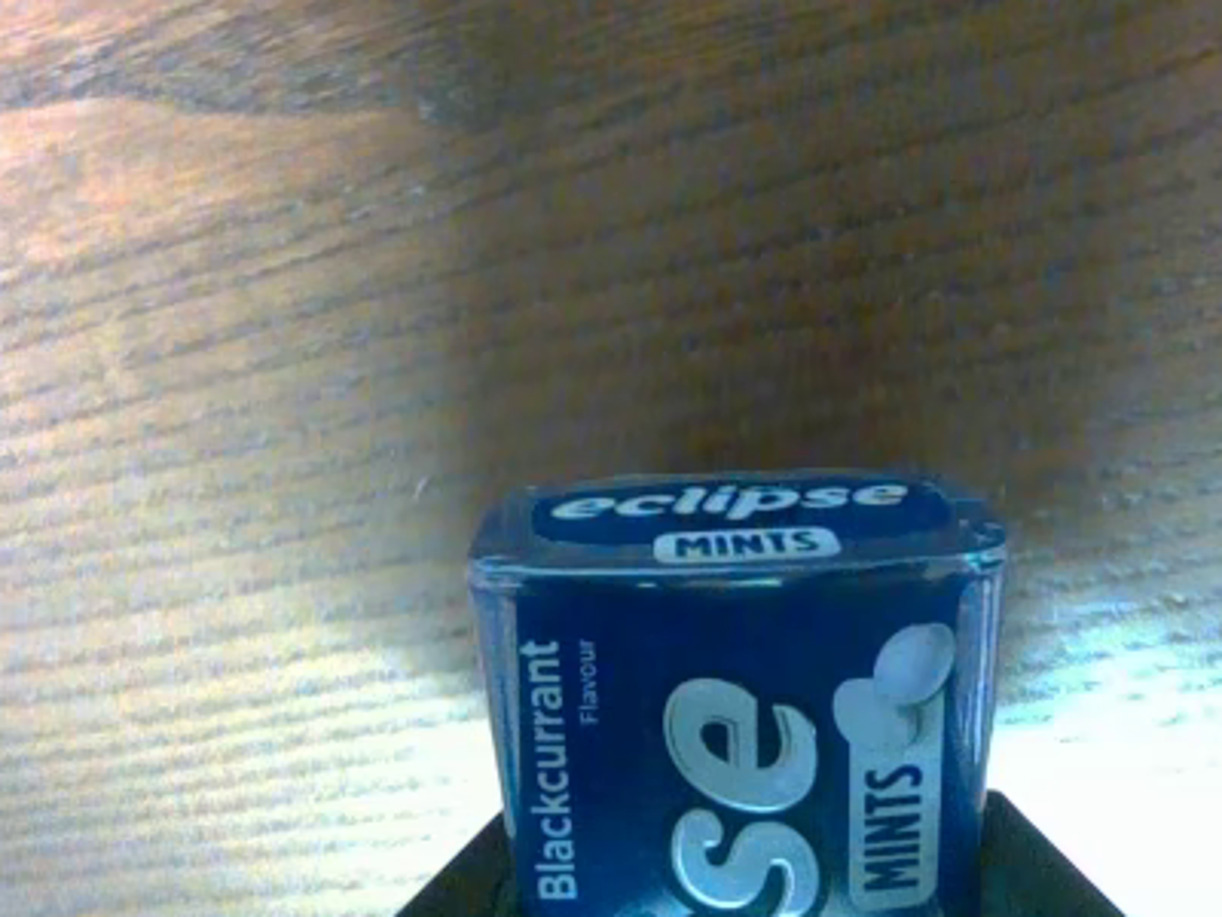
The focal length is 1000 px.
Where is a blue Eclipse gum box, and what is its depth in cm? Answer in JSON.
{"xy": [737, 618], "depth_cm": 6.7}
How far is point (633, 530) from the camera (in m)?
0.074
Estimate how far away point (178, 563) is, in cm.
11.2
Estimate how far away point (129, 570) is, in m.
0.113
